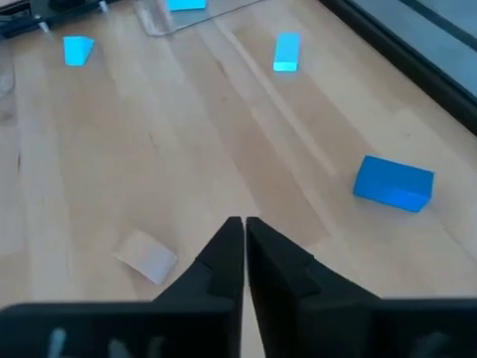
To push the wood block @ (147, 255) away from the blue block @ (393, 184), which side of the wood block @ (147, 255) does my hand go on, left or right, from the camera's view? Right
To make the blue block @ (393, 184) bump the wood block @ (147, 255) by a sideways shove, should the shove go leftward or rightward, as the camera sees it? Leftward
